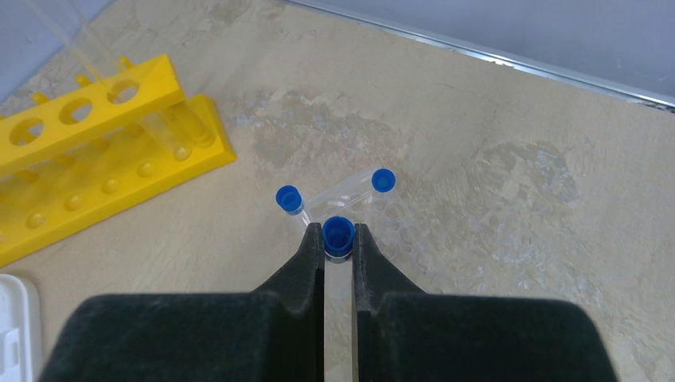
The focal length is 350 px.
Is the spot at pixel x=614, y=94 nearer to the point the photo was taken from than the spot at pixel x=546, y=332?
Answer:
No
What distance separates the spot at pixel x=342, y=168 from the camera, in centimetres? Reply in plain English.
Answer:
Looks like 29.0 cm.
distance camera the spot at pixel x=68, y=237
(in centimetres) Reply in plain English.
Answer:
About 28.4 cm from the camera.
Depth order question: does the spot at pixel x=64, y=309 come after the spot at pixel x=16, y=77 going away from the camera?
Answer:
No
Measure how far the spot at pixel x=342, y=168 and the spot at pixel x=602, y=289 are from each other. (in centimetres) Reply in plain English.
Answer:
20.6 cm
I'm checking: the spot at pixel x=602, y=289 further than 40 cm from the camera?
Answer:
No
